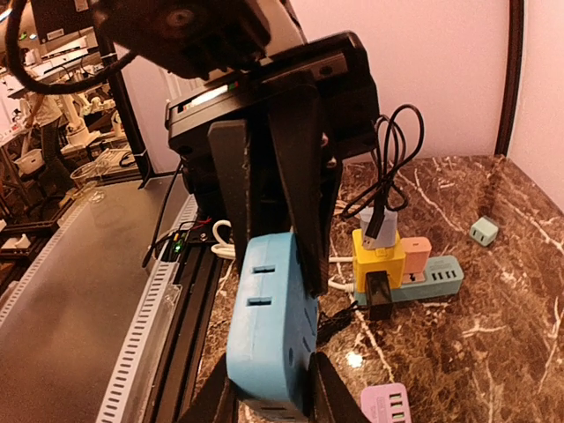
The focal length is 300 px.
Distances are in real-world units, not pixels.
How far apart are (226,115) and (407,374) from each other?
338 millimetres

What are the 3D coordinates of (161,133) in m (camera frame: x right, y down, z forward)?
(-0.295, -0.207, 0.741)

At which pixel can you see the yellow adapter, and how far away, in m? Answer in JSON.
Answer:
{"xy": [379, 256], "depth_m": 0.336}

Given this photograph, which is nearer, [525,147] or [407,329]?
[407,329]

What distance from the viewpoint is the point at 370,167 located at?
0.682m

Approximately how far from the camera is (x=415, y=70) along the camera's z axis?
0.610 meters

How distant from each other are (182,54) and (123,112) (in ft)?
2.404

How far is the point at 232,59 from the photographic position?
0.295ft

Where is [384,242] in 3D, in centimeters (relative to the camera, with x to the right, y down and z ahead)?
(12.9, 3.5, 33.6)

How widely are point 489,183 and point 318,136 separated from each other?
0.651m

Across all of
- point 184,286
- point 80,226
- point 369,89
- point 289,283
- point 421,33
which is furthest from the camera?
point 80,226

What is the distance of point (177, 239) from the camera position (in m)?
0.557

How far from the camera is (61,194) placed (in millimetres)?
2700

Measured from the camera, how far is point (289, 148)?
0.364 ft

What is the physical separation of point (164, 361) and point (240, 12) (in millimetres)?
404

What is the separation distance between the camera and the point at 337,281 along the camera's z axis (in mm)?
430

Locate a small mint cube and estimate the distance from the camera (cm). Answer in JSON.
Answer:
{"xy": [483, 232], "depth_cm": 41.9}

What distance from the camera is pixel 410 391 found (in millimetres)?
278

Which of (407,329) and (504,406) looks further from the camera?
(407,329)
